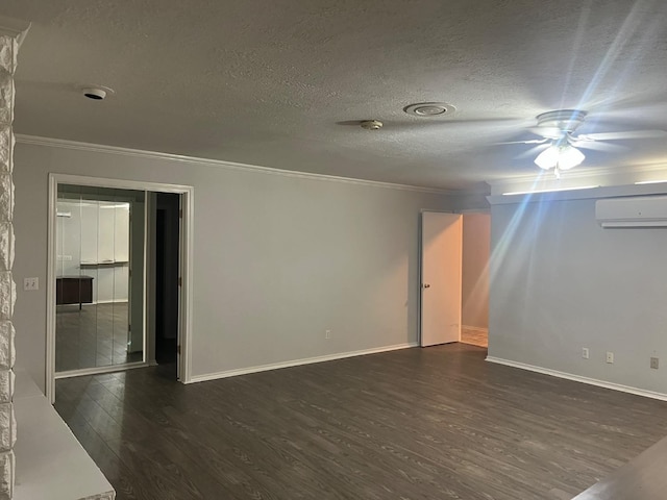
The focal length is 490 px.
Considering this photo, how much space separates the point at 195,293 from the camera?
510 centimetres

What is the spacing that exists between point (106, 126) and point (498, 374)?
479cm

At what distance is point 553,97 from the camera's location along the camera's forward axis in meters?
2.81

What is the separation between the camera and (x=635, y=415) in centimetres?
433

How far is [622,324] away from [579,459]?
2.34 meters

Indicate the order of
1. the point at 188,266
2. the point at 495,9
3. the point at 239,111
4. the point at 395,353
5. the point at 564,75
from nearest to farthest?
the point at 495,9, the point at 564,75, the point at 239,111, the point at 188,266, the point at 395,353

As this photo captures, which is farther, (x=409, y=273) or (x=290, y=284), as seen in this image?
(x=409, y=273)

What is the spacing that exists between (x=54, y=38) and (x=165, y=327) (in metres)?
5.90

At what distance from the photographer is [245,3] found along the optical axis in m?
1.79

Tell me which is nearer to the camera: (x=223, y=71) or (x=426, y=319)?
(x=223, y=71)

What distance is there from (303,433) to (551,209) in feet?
13.0

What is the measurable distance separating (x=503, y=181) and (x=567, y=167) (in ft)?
9.12

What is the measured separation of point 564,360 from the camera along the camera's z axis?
565 cm

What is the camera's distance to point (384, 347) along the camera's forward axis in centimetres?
682

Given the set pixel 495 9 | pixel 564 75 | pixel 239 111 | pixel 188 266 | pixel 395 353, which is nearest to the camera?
pixel 495 9

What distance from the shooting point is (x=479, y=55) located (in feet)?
7.34

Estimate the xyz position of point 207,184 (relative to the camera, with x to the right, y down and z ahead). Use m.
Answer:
(-1.33, -0.69, 5.18)

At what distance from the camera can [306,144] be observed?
4238mm

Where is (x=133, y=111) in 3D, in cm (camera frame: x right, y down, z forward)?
(-135, -94, 330)

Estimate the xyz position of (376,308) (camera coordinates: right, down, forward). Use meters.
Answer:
(0.60, 0.81, 6.72)

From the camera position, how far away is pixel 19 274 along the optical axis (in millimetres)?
4141

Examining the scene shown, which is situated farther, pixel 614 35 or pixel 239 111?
pixel 239 111

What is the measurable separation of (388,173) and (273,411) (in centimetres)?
307
